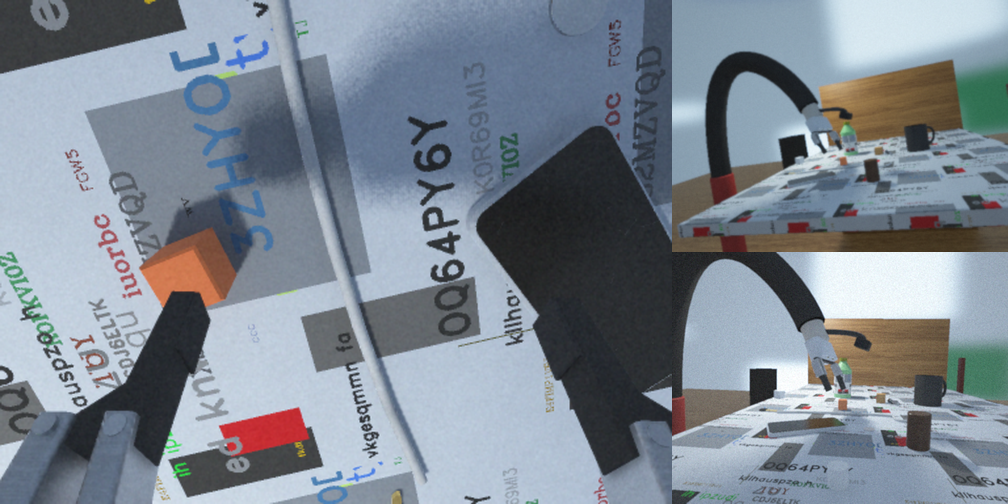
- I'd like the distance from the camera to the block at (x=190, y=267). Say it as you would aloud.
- Fourteen centimetres
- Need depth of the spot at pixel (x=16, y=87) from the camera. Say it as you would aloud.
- Fourteen centimetres
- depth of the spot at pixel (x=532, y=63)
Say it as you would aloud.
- Fifteen centimetres
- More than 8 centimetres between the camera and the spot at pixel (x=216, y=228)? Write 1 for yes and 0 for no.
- 1
